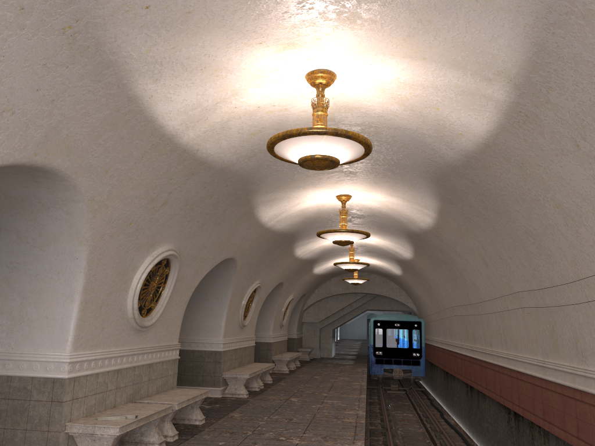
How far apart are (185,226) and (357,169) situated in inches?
109

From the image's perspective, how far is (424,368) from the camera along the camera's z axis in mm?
20308

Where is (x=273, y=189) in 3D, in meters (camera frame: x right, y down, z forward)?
(-0.39, -0.56, 8.43)

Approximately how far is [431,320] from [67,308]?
1563 centimetres

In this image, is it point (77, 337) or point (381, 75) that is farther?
point (77, 337)

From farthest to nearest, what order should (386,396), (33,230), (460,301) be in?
(386,396) → (460,301) → (33,230)

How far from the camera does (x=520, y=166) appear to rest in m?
5.21

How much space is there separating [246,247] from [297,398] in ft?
12.0

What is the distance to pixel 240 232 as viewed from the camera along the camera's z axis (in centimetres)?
946

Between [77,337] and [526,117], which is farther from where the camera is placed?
[77,337]

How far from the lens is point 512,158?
521cm

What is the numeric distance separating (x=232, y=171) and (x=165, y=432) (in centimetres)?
367

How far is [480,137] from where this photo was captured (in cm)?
530

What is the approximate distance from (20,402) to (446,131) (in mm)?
5444

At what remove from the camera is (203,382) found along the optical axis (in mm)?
11244

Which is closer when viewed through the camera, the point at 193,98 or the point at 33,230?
the point at 193,98

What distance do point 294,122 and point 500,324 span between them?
18.5ft

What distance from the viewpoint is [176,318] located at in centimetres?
854

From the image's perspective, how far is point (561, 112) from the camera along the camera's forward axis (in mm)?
3993

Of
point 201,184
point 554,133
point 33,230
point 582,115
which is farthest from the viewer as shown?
point 201,184

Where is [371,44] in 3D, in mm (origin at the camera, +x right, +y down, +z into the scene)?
(628, -1527, 4404)

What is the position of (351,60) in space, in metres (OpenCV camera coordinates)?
(0.50, -1.49, 4.73)

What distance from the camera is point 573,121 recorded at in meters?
3.96
